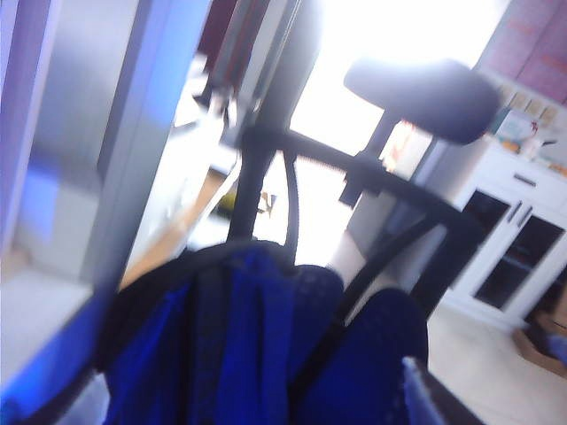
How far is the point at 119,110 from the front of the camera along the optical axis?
0.468 metres

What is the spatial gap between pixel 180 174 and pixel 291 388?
0.456m

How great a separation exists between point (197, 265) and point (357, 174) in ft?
1.518

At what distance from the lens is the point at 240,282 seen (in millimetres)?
453

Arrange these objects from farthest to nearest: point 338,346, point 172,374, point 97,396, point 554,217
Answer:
point 554,217
point 338,346
point 172,374
point 97,396

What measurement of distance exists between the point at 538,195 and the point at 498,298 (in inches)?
32.46

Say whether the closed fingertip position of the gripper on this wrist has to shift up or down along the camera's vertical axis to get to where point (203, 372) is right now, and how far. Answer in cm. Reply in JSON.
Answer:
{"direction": "down", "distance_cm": 12.9}

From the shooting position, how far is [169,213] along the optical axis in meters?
0.816

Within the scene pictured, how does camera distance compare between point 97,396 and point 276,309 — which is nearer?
point 97,396

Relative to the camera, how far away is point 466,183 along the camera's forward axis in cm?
292.2

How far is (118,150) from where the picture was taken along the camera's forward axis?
0.482 m

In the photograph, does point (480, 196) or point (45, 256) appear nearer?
point (45, 256)

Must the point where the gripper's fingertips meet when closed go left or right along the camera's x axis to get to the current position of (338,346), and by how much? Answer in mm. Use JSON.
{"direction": "right", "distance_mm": 94}

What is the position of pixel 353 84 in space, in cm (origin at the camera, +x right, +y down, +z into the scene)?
(11.3, -23.3, 72.6)

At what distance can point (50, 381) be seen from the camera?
0.613 meters

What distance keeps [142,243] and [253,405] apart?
0.331 m

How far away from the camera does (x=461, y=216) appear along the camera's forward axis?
2.712 ft

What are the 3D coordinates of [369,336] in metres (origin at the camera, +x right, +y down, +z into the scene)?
(0.139, 0.215, 0.708)

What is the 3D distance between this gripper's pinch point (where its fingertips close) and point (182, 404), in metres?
0.396

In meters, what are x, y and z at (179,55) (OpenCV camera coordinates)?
(-0.124, -0.176, 0.448)

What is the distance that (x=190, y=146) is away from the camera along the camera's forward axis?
2.445 feet

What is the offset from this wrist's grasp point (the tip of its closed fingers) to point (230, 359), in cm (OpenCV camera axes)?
(-6.6, 14.4, 40.6)

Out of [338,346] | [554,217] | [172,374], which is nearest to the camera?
[172,374]

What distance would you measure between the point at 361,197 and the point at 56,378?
65.1cm

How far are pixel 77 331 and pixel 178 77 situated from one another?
390 mm

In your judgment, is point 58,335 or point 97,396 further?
point 58,335

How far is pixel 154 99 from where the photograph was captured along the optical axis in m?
0.463
